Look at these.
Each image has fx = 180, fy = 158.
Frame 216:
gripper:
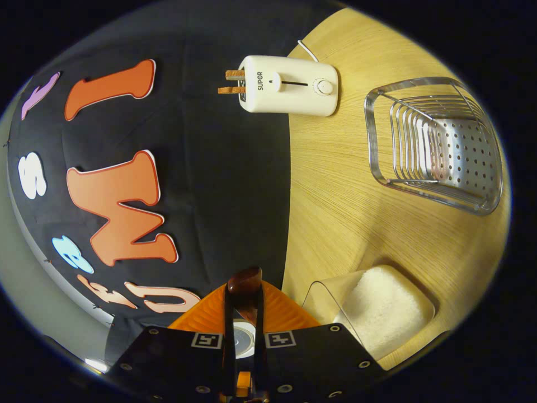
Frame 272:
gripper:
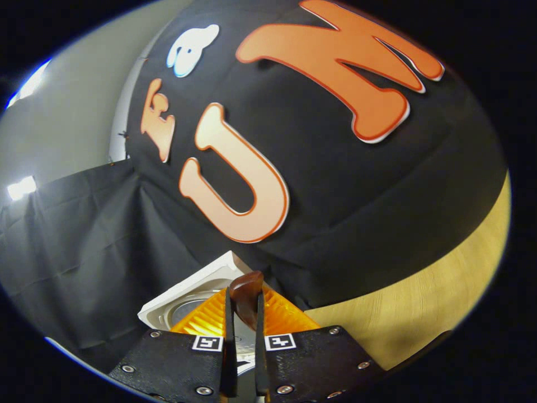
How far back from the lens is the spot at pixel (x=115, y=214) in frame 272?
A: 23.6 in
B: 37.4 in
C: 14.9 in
A: 23.6 in
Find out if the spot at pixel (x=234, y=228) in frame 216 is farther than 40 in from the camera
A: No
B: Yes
A: No
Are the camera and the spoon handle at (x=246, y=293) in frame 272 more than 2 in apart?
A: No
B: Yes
B: Yes
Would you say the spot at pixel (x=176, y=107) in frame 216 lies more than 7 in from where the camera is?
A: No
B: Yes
B: Yes
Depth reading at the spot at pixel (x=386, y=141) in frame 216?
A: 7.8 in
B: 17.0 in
A: 7.8 in
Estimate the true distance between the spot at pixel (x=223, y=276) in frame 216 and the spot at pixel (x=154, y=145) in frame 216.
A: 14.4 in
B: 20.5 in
B: 20.5 in
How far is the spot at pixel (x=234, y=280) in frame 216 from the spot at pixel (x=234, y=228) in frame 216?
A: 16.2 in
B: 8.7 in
A: 16.2 in
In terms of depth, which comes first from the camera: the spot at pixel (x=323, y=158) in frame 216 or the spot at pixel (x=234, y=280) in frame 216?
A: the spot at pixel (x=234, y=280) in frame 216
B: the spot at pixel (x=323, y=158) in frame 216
A: the spot at pixel (x=234, y=280) in frame 216
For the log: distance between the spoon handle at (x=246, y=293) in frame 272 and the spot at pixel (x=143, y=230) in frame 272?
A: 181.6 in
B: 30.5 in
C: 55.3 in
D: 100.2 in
B: 30.5 in
